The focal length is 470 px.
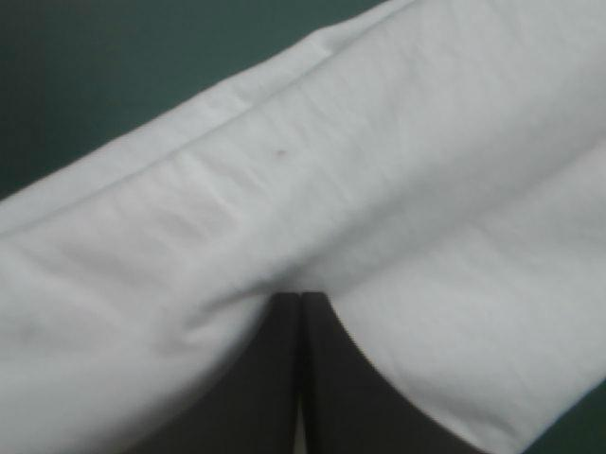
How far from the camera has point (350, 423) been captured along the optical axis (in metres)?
0.07

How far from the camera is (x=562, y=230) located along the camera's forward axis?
132 mm

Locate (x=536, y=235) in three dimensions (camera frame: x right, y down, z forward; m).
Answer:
(0.066, 0.009, 0.132)

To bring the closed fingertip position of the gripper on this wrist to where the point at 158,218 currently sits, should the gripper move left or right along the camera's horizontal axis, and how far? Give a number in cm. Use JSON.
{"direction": "left", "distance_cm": 3.6}

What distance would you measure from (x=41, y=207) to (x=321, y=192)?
69mm

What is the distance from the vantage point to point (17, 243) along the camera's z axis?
0.11m

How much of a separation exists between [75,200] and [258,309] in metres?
0.05

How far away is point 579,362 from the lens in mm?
128

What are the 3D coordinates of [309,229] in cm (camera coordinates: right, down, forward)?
(0.2, 0.6, 11.7)

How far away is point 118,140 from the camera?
4.68 inches

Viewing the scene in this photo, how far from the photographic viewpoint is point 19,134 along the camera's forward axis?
0.12 metres

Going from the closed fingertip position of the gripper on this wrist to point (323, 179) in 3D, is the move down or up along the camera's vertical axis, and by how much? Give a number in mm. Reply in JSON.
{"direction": "up", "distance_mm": 38}

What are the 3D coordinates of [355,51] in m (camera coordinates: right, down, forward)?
(0.015, -0.042, 0.129)

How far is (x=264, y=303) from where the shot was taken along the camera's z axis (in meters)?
0.12

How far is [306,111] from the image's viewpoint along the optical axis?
0.12 m

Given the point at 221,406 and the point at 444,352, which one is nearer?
the point at 221,406

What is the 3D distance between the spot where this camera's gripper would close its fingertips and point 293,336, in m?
0.03

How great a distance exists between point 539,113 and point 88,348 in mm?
130

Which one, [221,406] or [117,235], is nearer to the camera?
[221,406]

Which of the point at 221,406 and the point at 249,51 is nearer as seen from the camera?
the point at 221,406

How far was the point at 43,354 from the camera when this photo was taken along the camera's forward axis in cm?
10.7

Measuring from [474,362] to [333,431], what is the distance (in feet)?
0.24

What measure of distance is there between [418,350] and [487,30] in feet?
0.30

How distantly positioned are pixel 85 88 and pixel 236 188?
0.05 m

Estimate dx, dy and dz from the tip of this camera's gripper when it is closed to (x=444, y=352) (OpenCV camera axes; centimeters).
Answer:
(3.6, 0.7, 0.1)
